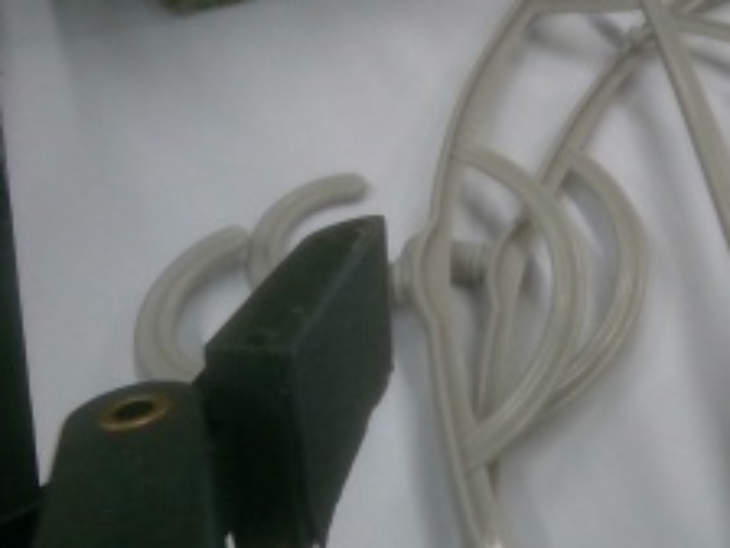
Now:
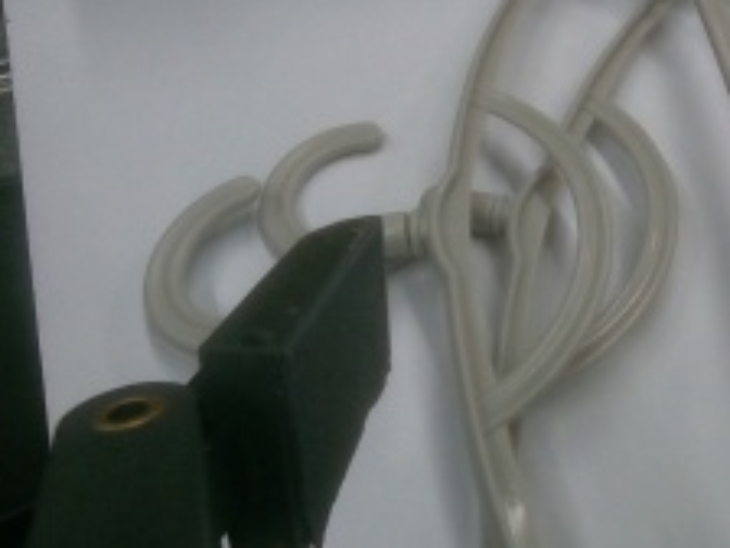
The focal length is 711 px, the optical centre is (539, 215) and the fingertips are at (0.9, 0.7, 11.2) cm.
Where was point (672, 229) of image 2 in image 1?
[642, 276]
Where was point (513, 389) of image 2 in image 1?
[492, 431]
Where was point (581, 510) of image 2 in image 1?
[557, 547]
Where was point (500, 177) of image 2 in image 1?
[479, 227]
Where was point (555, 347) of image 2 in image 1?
[533, 389]
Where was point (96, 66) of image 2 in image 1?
[85, 115]
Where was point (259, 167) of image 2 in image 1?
[246, 217]
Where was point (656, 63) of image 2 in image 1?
[626, 116]
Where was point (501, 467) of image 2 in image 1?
[480, 507]
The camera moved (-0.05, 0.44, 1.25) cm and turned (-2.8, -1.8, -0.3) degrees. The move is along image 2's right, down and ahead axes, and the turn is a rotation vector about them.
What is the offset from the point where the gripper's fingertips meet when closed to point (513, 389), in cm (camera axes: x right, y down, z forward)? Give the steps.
Same point in image 1: (492, 431)
Lens distortion: small
Corrected for the turn = (492, 431) rotated by (2.8, 1.8, 0.3) degrees = (514, 393)
Parallax in y = 393 - 389 = 4 px, too small to triangulate
Estimated depth ≈ 19.3 cm
Right of the camera = (x - centre x) * depth / focal length = (513 - 539) * 19.3 / 711 = -0.7 cm
Down from the camera = (y - centre y) * depth / focal length = (389 - 215) * 19.3 / 711 = 4.7 cm
Offset = (right, down, depth) - fingertips = (-0.7, 4.7, 19.3) - (0.9, 0.7, 11.2) = (-1.6, 4.0, 8.1) cm
Between the fingers? no
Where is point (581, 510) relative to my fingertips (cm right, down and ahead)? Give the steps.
Same point in image 1: (557, 547)
Lens distortion: small
Corrected for the turn = (557, 547) rotated by (2.8, 1.8, 0.3) degrees = (577, 506)
Parallax in x = 577 - 581 = -4 px, too small to triangulate
Estimated depth ≈ 17.9 cm
Right of the camera = (x - centre x) * depth / focal length = (581 - 539) * 17.9 / 711 = 1.1 cm
Down from the camera = (y - centre y) * depth / focal length = (510 - 215) * 17.9 / 711 = 7.4 cm
Offset = (right, down, depth) - fingertips = (1.1, 7.4, 17.9) - (0.9, 0.7, 11.2) = (0.2, 6.7, 6.7) cm
Between the fingers? no
